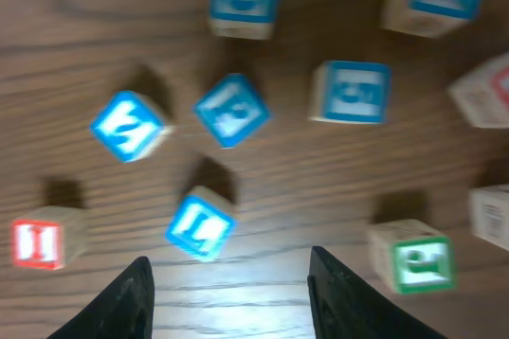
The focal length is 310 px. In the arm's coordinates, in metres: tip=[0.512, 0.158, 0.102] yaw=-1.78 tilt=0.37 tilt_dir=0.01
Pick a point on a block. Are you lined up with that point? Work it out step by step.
Block: at (409, 247)
Where the gripper would land: (234, 221)
Gap right in the image: about 0.095 m
Gap up in the image: about -0.013 m
Image right, in the arm's axes = (cos(yaw), sin(yaw)) = (cos(-1.78), sin(-1.78)) = (-0.208, -0.978)
Image up, in the arm's axes = (-sin(yaw), cos(yaw)) = (0.978, -0.208)
Move = gap right * image right + gap up * image up = 0.095 * (-0.208, -0.978) + (-0.013) * (0.978, -0.208) = (-0.032, -0.090) m
Goal = tip + move = (0.512, 0.158) + (-0.032, -0.090) = (0.480, 0.068) m
Length of the move = sqrt((-0.032)^2 + (-0.090)^2) = 0.096 m
Lined up (within 0.02 m)? 0.096 >= 0.02, so no
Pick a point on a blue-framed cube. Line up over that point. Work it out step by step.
Blue-framed cube: at (351, 93)
Where the gripper would land: (234, 221)
Gap right in the image: about 0.059 m
Gap up in the image: about 0.069 m
Image right, in the arm's axes = (cos(yaw), sin(yaw)) = (cos(-1.78), sin(-1.78)) = (-0.208, -0.978)
Image up, in the arm's axes = (-sin(yaw), cos(yaw)) = (0.978, -0.208)
Move = gap right * image right + gap up * image up = 0.059 * (-0.208, -0.978) + 0.069 * (0.978, -0.208) = (0.055, -0.072) m
Goal = tip + move = (0.512, 0.158) + (0.055, -0.072) = (0.567, 0.086) m
Length of the move = sqrt(0.055^2 + (-0.072)^2) = 0.091 m
Lined up before moving (within 0.02 m)? 0.091 >= 0.02, so no
